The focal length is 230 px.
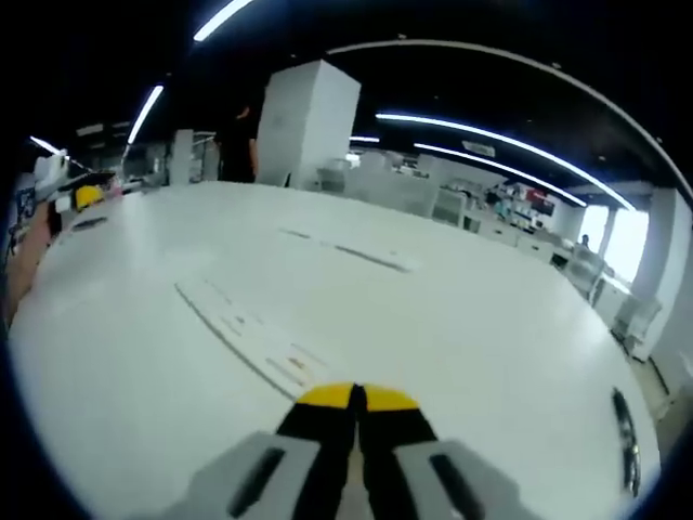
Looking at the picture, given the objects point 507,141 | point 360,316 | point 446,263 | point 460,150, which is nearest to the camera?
point 360,316

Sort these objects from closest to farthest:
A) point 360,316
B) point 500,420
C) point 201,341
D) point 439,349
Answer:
1. point 500,420
2. point 201,341
3. point 439,349
4. point 360,316

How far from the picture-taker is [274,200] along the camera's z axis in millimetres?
684

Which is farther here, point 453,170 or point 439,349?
point 453,170

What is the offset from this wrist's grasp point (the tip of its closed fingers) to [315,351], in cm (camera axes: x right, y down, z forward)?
(-3.8, -0.4, 1.9)

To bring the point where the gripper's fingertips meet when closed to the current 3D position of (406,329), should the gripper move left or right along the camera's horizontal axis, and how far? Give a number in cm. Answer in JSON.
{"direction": "right", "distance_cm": 3.3}

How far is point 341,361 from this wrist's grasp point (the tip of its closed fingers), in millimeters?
25

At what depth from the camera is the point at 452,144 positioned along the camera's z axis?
12.455ft

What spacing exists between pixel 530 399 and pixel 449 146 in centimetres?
496.7

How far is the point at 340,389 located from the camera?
3.83 inches

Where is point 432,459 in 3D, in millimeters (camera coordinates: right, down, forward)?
(24, 57, 50)

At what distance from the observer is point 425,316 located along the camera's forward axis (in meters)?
0.209

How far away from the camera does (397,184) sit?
40.02 inches

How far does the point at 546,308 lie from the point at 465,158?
477.7cm

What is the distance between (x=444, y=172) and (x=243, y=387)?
5.001 meters

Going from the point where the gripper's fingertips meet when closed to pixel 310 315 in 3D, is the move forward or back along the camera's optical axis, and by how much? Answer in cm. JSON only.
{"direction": "forward", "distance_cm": 5.5}

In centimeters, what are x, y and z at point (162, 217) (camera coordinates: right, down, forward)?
(-45.4, -14.0, 38.4)

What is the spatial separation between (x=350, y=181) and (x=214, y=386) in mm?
1207

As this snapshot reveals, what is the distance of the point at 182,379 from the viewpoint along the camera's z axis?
9.6 centimetres

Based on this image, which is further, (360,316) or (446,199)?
(446,199)

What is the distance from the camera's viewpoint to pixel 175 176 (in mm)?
3532

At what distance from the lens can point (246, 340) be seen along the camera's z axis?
14.1 centimetres

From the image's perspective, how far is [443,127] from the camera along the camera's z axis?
3.708 m

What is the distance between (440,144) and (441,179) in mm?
761

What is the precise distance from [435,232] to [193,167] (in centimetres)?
559.5

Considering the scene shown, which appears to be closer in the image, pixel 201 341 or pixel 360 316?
pixel 201 341

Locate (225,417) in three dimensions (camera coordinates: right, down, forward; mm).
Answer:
(-66, 73, 86)
